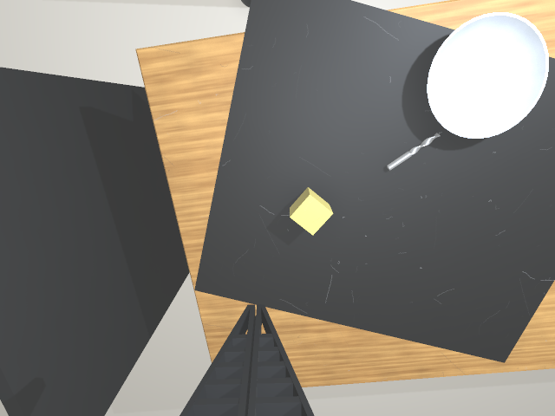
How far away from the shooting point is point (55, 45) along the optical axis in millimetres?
1024

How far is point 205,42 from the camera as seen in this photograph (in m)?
0.36

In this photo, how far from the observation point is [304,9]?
0.35 metres

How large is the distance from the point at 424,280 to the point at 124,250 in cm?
55.6

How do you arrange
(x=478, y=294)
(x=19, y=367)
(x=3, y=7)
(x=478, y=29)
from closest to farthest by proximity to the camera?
(x=478, y=29) → (x=19, y=367) → (x=478, y=294) → (x=3, y=7)

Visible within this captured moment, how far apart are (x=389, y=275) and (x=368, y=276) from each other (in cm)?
2.9

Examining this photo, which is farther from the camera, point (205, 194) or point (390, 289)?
point (390, 289)

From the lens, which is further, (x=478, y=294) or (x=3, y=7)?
(x=3, y=7)

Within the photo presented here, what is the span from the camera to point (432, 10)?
1.126ft

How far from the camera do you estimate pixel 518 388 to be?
1.40 meters

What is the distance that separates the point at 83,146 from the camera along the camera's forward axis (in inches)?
21.64

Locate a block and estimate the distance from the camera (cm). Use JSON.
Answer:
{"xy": [310, 211], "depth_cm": 37.9}

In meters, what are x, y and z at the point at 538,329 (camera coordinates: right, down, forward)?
(0.388, 0.181, 0.464)

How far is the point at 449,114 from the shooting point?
36.6 cm

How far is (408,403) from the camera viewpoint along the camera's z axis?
1445mm

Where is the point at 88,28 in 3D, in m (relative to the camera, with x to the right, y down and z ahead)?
(-0.607, -0.579, 1.006)

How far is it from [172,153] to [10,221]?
220mm

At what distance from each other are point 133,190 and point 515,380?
1738mm

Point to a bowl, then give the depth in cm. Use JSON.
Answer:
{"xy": [487, 74], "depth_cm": 35.7}
